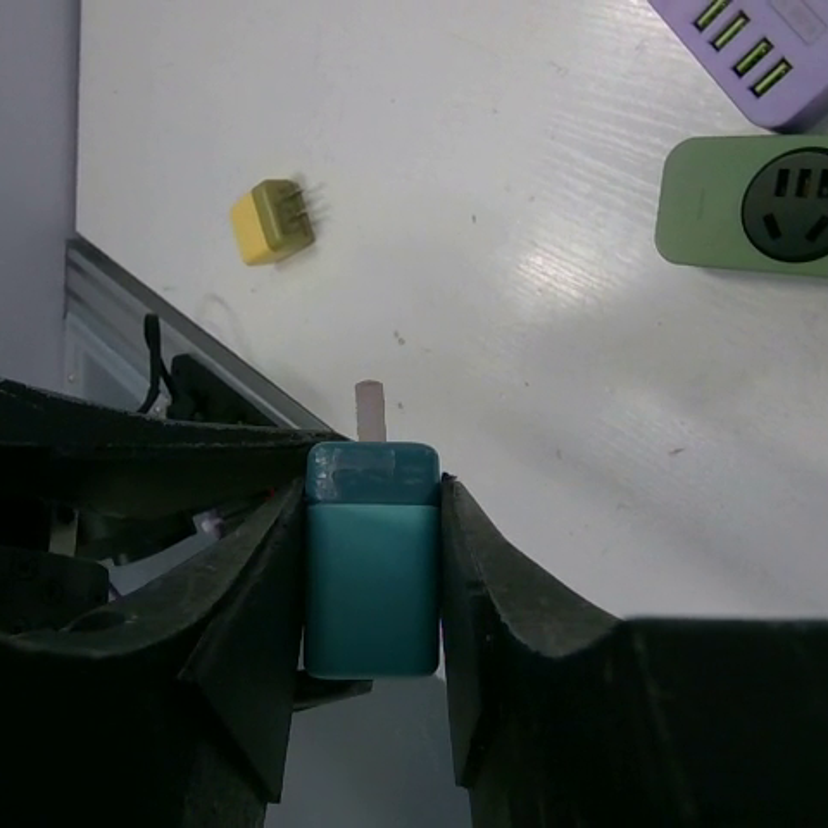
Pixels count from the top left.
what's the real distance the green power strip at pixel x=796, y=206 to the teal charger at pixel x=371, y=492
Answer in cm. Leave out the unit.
18.7

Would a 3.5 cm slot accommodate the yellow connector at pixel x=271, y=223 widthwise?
no

